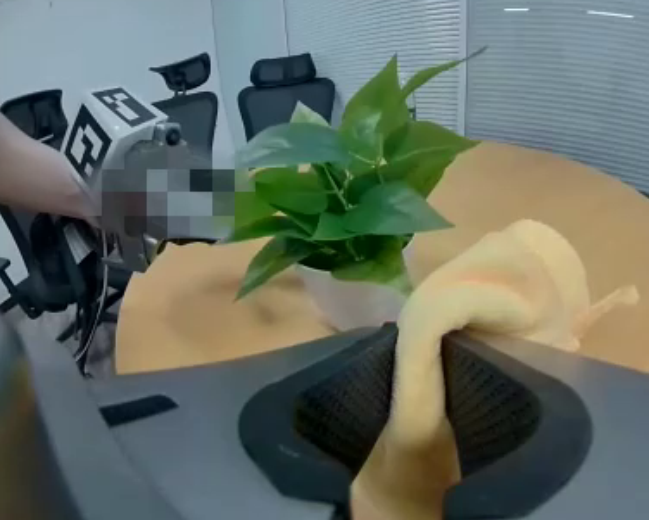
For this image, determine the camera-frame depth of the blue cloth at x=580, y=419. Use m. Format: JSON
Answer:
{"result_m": null}
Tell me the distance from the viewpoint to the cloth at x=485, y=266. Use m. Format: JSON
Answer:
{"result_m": 0.093}
